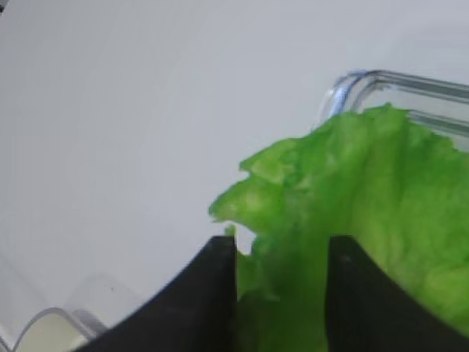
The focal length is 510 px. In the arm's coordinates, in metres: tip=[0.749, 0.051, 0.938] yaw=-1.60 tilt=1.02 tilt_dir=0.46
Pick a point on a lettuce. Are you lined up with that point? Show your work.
Lettuce: pixel (437, 249)
Going straight down, the gripper lands at: (281, 273)
Error right in the picture ≈ 0.024 m
Error up in the picture ≈ 0.013 m
Picture right, in the arm's axes = (cos(yaw), sin(yaw)) = (cos(-1.60), sin(-1.60)) = (-0.029, -1.000)
Picture up, in the arm's axes = (-sin(yaw), cos(yaw)) = (1.000, -0.029)
Move = error right * picture right + error up * picture up = 0.024 * (-0.029, -1.000) + 0.013 * (1.000, -0.029) = (0.012, -0.024) m
Goal = tip + move = (0.749, 0.051) + (0.012, -0.024) = (0.761, 0.027) m
Length of the move = sqrt(0.012^2 + (-0.024)^2) = 0.027 m
Lined up (within 0.02 m)? 0.027 >= 0.02, so no
